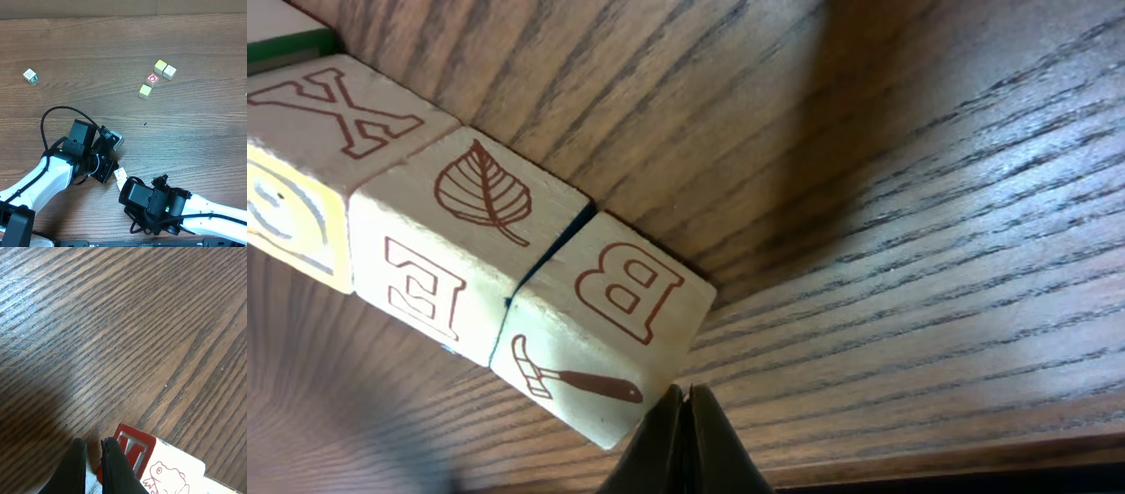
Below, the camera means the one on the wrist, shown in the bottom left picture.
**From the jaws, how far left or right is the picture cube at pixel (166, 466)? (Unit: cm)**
3.1 to the right

